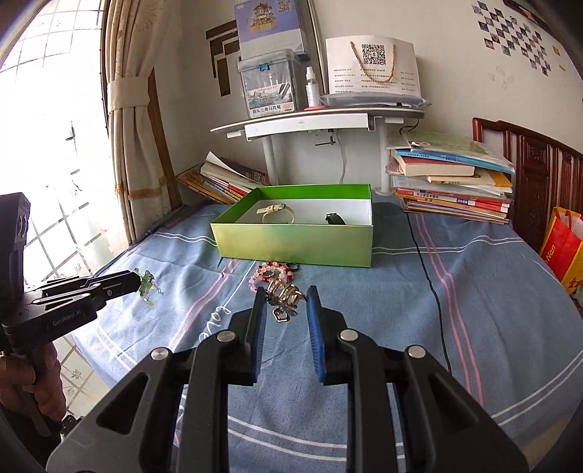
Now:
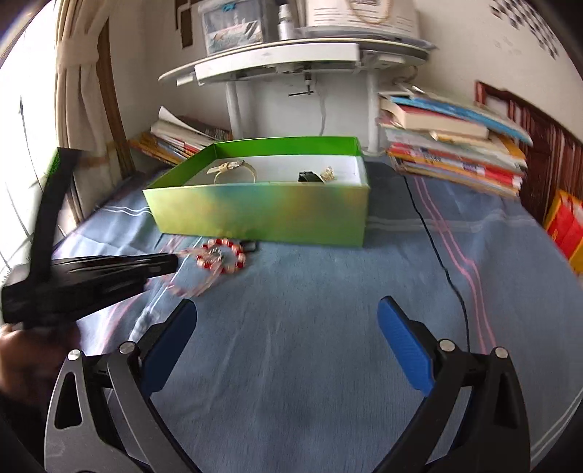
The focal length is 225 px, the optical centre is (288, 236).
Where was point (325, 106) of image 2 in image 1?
[345, 154]
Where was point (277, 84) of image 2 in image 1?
[305, 135]
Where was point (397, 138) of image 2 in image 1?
[400, 183]
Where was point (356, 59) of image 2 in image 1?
[367, 126]
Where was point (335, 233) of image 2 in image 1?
[351, 258]
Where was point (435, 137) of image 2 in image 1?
[431, 181]
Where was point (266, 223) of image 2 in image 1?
[305, 251]
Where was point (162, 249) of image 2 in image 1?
[224, 268]
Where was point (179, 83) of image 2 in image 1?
[228, 136]
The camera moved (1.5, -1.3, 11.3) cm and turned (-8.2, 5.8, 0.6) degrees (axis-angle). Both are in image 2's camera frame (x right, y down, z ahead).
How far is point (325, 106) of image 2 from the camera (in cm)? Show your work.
Match in image 1: (345, 154)
Lens distortion: too large to triangulate
Depth by eye ≈ 51.0 cm
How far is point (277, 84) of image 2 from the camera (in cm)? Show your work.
Match in image 1: (305, 135)
Lens distortion: too large to triangulate
Depth by eye ≈ 49.4 cm
